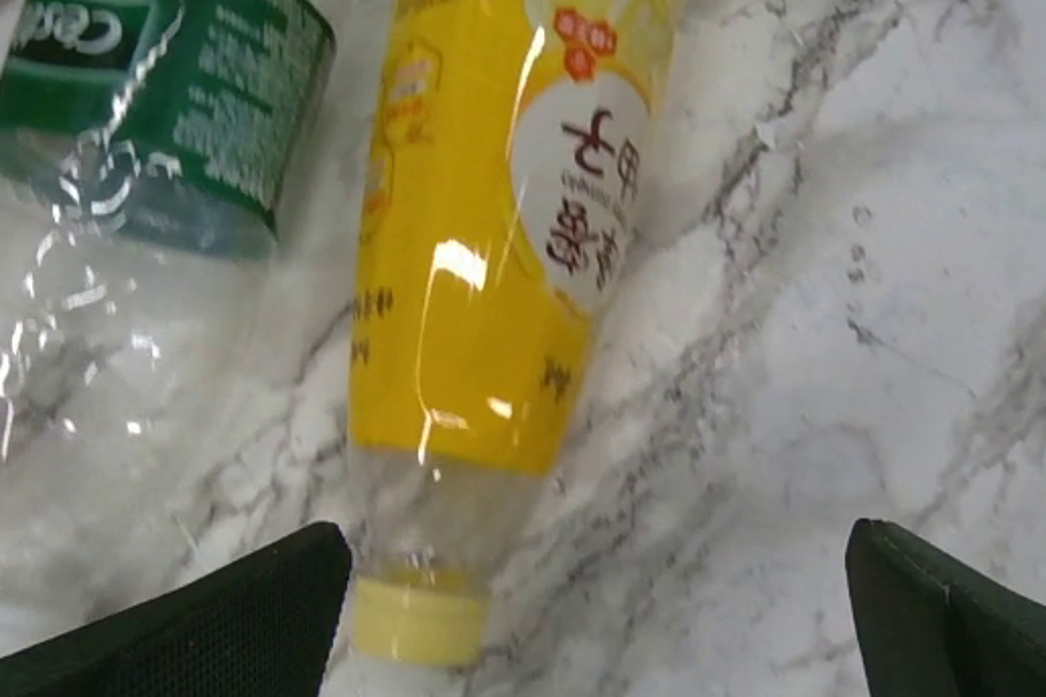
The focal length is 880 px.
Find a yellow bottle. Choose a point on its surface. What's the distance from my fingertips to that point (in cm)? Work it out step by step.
Where the fingertips would meet: at (594, 542), depth ≈ 14.9 cm
Yellow bottle: at (537, 13), depth ≈ 18.6 cm
Ahead = object depth - fingertip depth = 18.6 - 14.9 = 3.7 cm
Right of the fingertips ≈ -1.4 cm
Down from the fingertips ≈ -10.7 cm
Straight-line distance = √(ahead² + right² + down²) = √(3.7² + (-1.4)² + (-10.7)²) = 11.4 cm
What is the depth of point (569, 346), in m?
0.197
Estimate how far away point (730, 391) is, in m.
0.244
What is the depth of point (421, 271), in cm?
18.6
